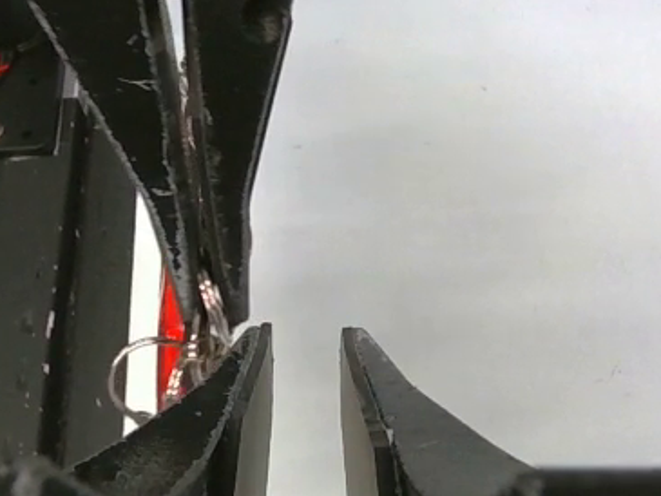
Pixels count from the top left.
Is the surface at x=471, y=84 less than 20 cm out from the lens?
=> No.
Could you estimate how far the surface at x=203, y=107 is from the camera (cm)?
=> That's 13.1 cm.
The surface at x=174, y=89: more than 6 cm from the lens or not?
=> Yes.
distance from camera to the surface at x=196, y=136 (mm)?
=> It's about 139 mm away.
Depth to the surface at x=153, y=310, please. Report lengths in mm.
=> Looks like 382 mm.
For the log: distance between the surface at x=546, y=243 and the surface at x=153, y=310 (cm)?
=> The distance is about 22.2 cm.
